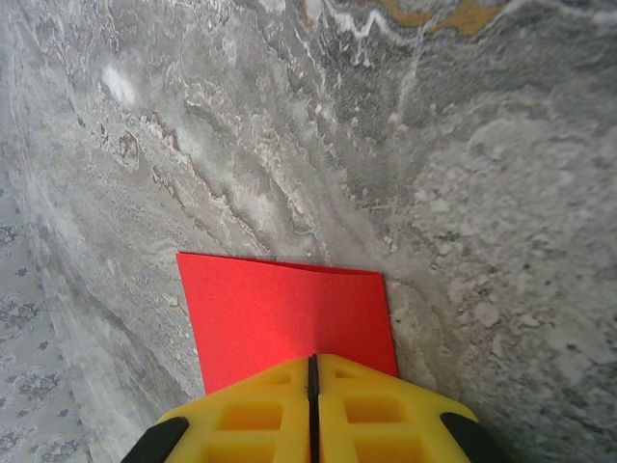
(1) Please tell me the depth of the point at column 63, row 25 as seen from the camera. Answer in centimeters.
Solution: 18.0cm
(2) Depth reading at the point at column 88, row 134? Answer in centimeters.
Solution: 19.2cm
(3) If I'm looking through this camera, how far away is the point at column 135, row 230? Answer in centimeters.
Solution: 17.3cm
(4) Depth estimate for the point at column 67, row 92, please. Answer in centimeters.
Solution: 20.1cm
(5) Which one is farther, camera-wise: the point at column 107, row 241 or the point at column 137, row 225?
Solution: the point at column 107, row 241
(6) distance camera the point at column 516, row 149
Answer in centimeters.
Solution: 5.2cm
